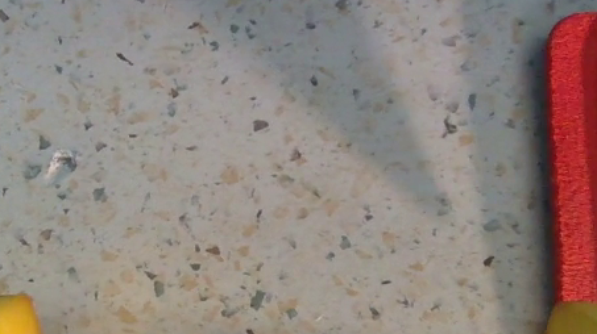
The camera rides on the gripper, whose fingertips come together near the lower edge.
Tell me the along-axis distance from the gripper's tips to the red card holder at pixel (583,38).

1.0 inches along the approach axis.

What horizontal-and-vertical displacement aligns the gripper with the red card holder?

It needs 2.1 inches right and 1.8 inches up.

